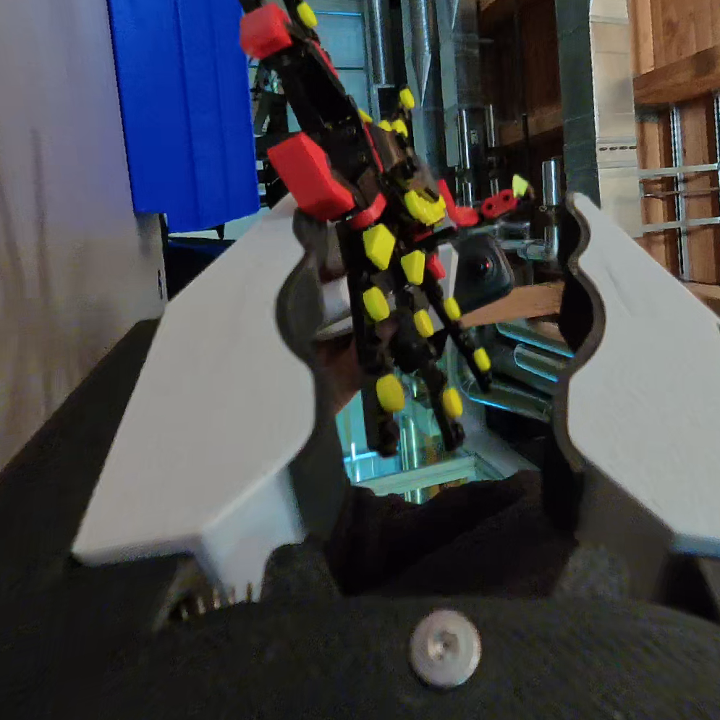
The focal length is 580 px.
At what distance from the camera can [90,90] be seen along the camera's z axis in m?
0.37

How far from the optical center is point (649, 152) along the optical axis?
3.30 metres

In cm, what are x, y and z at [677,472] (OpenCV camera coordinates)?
(3.8, 1.3, 6.7)

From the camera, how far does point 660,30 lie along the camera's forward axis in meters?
3.06

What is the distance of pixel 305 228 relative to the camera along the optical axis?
119 mm

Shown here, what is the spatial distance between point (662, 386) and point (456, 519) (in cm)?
38.6

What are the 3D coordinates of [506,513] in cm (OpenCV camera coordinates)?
(10.6, 10.0, 41.5)

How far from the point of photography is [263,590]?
74 millimetres

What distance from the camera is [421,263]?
17.1cm

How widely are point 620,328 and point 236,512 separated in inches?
2.33

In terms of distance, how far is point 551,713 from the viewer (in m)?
0.05

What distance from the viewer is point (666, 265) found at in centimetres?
340.8

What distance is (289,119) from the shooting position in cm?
186.1

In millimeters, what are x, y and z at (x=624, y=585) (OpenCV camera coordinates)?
(29, 23, 64)
